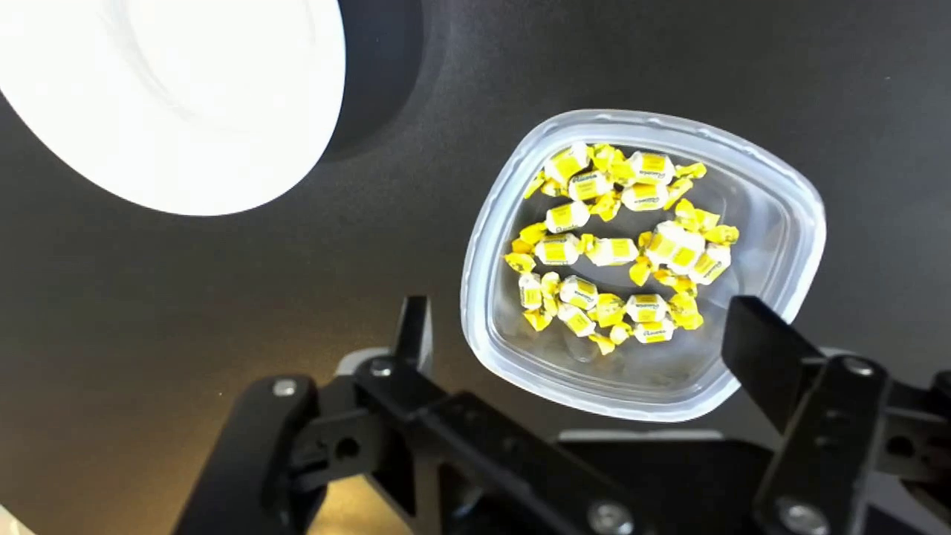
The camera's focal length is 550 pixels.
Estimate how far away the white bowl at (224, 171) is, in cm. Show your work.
Actual size ≈ 15.5 cm
Edge pixels: (13, 108), (340, 108)
Apparent size = 340 - 13 = 327 px
Distance from the camera = focal length × actual size / apparent size = 550 × 15.5 / 327 = 26.1 cm
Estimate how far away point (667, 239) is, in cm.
31.7
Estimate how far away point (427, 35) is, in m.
0.295
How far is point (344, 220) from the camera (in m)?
0.352
